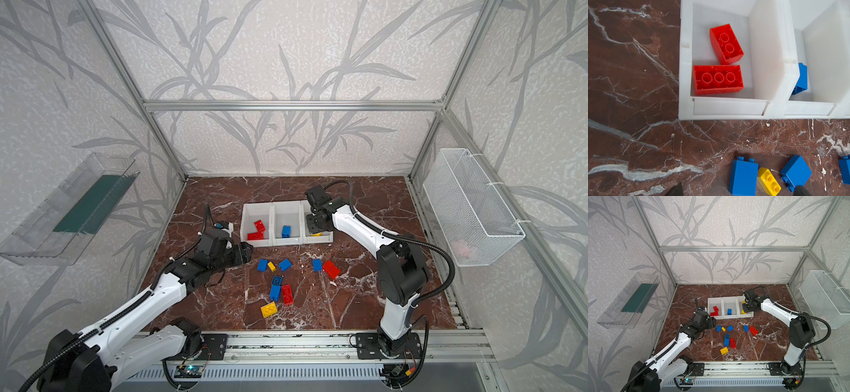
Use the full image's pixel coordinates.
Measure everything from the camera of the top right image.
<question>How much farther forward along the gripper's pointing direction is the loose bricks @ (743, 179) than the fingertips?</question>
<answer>about 74 millimetres</answer>
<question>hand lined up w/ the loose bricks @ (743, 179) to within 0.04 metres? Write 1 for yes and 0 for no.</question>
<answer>0</answer>
